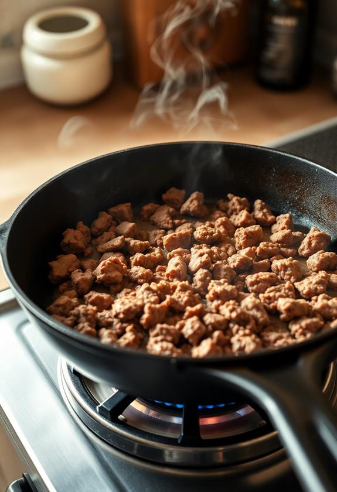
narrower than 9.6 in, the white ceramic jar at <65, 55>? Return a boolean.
true
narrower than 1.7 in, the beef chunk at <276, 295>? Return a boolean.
true
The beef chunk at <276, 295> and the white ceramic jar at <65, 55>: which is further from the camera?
the white ceramic jar
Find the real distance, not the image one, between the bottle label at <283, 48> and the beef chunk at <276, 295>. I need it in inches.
16.7 in
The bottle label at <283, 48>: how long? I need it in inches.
3.0 in
